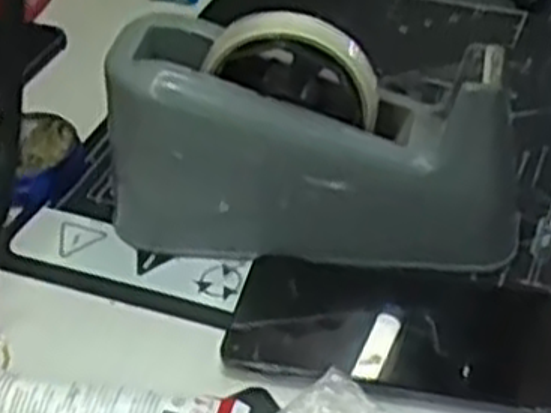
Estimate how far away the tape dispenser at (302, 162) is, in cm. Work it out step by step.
Edge pixels: (107, 131), (514, 152)
Real span ≈ 20.1 cm
Span in the image = sqrt((514 - 107)^2 + (152 - 131)^2) = 408 px
Focal length ≈ 1030 px
Depth = focal length * real span / span in the image = 1030 * 20.1 / 408 = 50.7 cm
